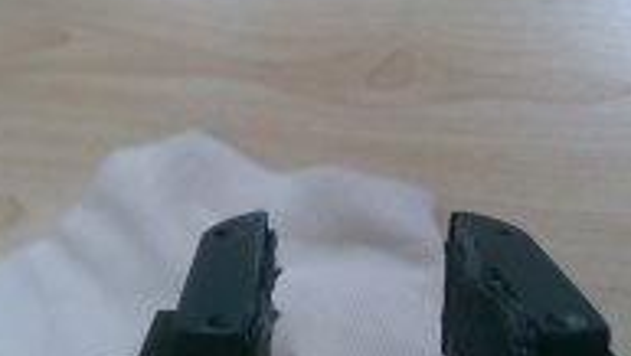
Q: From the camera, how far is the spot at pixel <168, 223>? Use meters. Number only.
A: 0.174
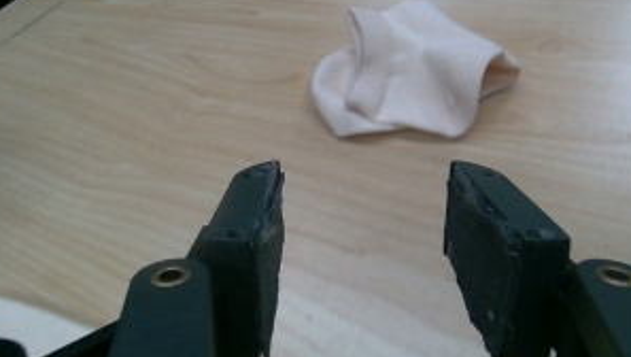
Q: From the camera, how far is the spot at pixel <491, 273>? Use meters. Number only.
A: 0.079
